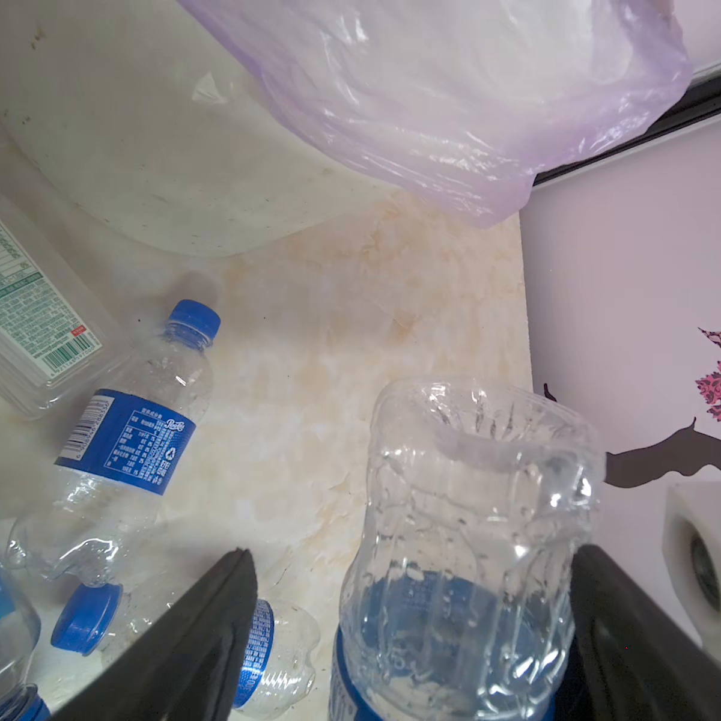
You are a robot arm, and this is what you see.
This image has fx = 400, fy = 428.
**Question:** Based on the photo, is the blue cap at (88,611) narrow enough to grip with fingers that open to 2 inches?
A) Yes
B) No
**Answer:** A

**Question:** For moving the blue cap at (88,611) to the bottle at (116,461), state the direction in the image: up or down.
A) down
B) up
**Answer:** B

